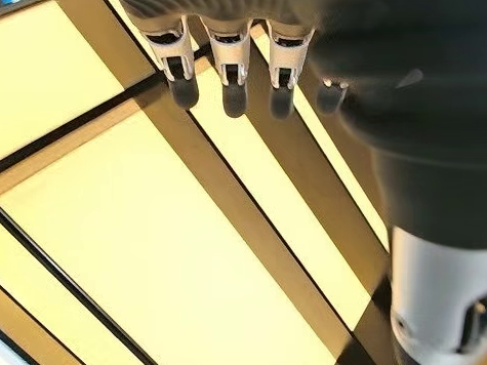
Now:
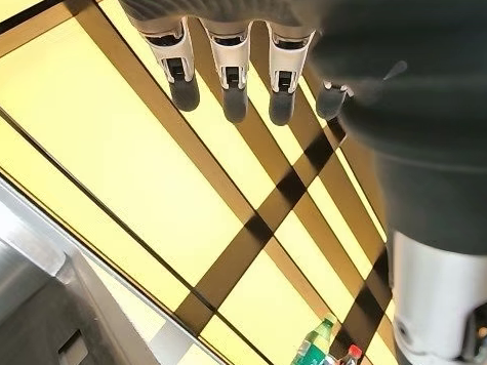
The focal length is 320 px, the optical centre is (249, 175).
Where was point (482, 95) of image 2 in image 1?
on the gripper
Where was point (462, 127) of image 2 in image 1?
on the gripper
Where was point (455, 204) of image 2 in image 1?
on the gripper
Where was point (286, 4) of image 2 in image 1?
on the gripper
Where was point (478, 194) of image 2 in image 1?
on the gripper
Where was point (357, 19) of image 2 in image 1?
on the gripper
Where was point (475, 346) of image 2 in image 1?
on the gripper
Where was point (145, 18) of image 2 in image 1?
on the gripper
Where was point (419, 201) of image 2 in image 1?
on the gripper
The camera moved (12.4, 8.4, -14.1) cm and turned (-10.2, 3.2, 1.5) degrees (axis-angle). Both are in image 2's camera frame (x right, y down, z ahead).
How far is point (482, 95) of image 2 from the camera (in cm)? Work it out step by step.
In image 1: it moves with the camera, so can't triangulate
Estimated depth: about 5.4 cm
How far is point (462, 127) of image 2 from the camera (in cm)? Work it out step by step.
In image 1: it moves with the camera, so can't triangulate
Estimated depth: about 5.7 cm
